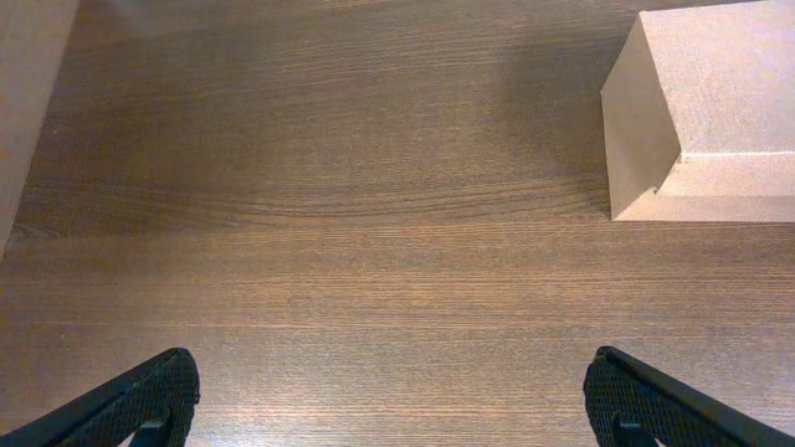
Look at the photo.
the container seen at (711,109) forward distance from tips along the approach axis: 0.18m.
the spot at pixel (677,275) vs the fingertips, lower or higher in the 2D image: Higher.
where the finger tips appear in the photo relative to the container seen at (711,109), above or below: Below.
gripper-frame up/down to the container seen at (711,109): 0.03m up.
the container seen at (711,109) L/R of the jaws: Right.
